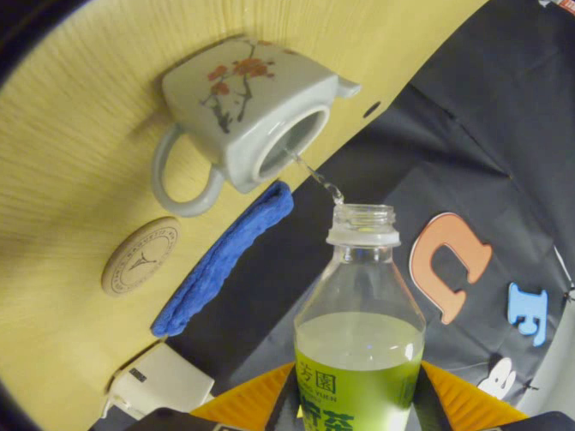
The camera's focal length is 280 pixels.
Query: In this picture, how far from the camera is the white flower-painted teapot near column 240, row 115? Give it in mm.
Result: Around 97 millimetres
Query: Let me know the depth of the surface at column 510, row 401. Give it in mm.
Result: Around 636 millimetres
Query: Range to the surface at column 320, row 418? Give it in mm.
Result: Around 93 millimetres
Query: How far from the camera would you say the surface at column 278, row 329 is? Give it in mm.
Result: Around 609 millimetres
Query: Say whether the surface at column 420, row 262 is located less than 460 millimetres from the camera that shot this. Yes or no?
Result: No
